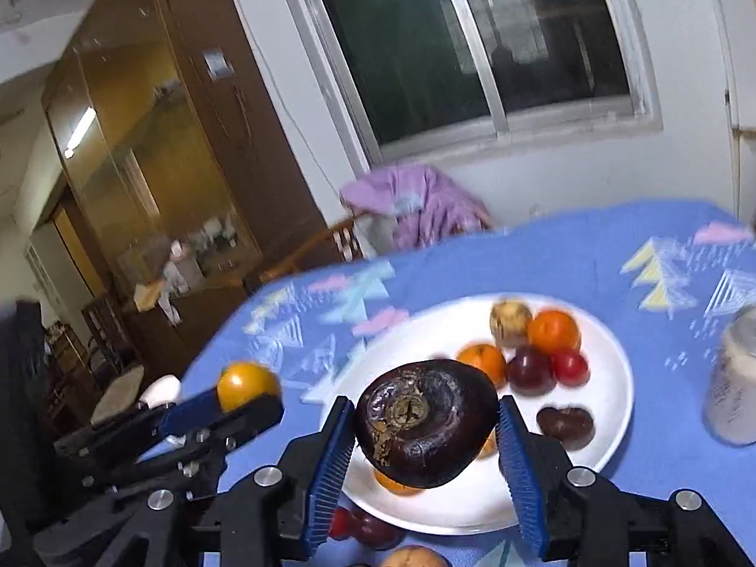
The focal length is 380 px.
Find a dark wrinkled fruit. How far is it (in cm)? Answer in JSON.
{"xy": [425, 418], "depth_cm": 11.1}
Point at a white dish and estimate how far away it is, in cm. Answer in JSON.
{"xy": [470, 504], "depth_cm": 23.8}
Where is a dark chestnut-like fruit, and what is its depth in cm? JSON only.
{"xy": [568, 424], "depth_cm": 23.6}
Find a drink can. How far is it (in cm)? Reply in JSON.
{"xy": [737, 385], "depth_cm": 17.6}
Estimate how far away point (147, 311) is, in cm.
134.7
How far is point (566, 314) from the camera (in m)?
0.32
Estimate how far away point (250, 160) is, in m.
1.15
